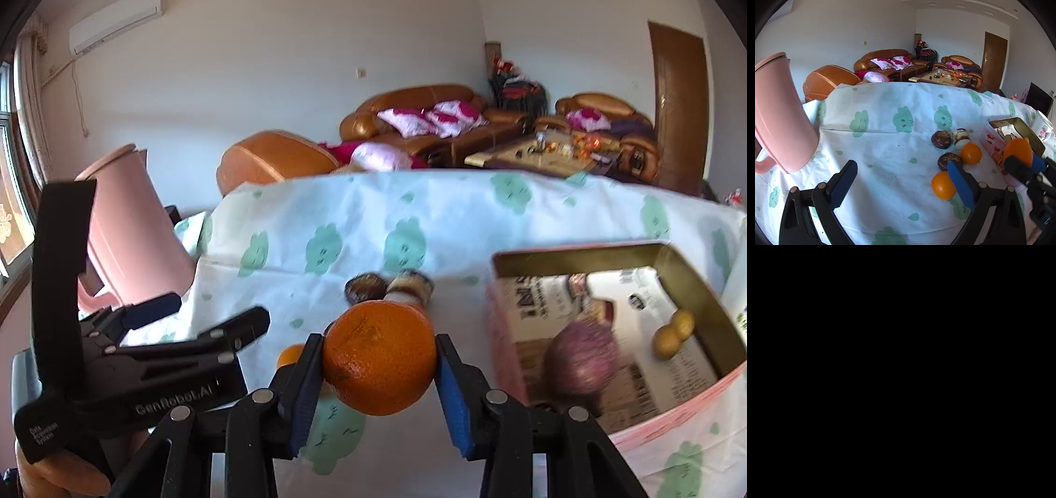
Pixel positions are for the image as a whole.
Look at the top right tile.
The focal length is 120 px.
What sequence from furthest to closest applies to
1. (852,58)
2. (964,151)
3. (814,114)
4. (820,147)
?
(852,58), (814,114), (820,147), (964,151)

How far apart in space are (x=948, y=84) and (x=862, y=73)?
1.17 meters

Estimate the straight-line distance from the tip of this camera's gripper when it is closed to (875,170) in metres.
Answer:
0.06

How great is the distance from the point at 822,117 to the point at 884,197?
0.764ft

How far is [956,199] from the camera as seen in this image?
0.420ft

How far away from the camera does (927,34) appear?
3.15m

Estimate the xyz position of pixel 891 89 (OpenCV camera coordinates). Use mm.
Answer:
(-25, -96, 268)

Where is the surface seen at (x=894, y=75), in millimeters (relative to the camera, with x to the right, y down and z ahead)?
(-137, -990, 1966)

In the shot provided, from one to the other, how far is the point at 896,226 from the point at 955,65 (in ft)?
12.19

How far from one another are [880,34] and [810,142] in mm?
3238

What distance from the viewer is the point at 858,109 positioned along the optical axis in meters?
0.24

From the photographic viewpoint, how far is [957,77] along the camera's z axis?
1.76 metres

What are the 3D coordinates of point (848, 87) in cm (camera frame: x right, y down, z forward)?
(-13.5, -10.4, 25.5)

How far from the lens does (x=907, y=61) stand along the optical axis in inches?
104.64

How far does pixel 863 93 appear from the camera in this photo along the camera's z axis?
0.25m

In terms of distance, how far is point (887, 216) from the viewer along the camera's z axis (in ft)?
0.37

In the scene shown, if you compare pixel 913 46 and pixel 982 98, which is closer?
pixel 982 98

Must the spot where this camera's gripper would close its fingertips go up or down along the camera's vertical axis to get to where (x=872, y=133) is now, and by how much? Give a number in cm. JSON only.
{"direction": "up", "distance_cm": 2.6}

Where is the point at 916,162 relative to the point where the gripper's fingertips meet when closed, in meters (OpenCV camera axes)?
(0.024, 0.020, 0.051)

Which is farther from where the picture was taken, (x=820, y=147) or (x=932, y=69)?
(x=932, y=69)

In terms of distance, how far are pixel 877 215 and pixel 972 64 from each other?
13.689 feet

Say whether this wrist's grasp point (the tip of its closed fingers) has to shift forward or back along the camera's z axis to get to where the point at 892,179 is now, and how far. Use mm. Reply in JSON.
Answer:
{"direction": "forward", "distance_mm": 27}

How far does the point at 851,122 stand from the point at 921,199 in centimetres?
20.8

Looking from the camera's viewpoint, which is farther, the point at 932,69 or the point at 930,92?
the point at 932,69

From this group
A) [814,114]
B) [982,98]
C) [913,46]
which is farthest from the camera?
[913,46]

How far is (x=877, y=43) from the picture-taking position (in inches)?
91.11

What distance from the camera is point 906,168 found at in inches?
6.81
